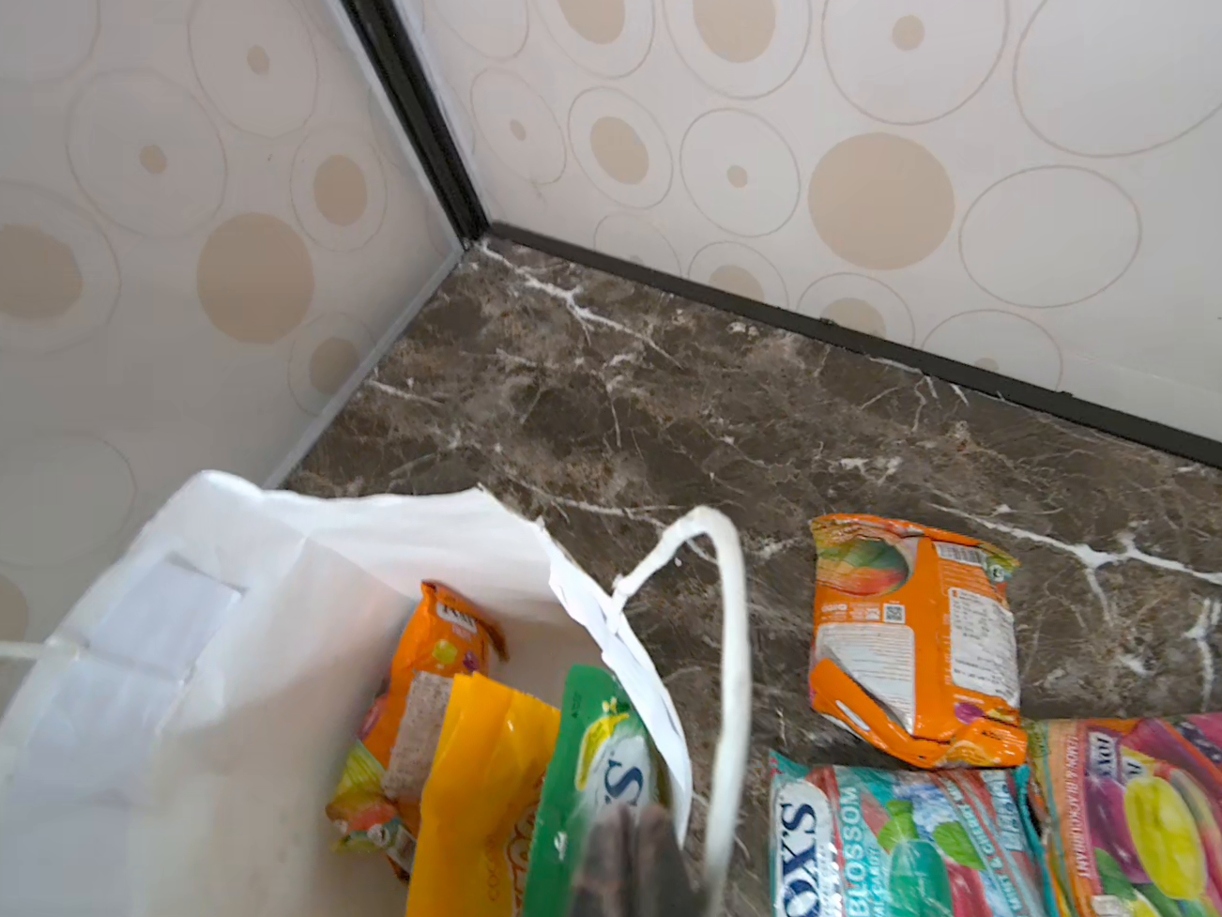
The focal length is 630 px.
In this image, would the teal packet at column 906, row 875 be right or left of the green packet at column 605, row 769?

right

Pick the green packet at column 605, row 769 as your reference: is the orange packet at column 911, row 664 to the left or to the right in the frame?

right

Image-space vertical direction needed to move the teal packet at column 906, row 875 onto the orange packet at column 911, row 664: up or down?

up

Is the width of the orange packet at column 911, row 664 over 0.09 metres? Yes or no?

yes

